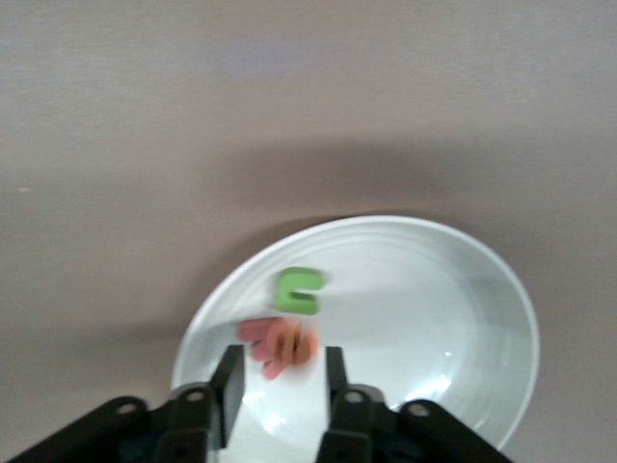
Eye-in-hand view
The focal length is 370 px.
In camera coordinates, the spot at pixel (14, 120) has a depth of 6.5 inches.
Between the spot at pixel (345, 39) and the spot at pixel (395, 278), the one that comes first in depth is the spot at pixel (345, 39).
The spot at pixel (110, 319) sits 7.7 inches from the camera.
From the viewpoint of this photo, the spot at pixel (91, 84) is 6.5 inches away.
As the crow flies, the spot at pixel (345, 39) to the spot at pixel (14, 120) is 6.0 inches.
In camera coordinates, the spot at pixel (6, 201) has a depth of 6.8 inches.
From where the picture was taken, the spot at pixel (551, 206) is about 8.3 inches away.
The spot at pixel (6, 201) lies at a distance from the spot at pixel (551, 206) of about 11.1 inches.
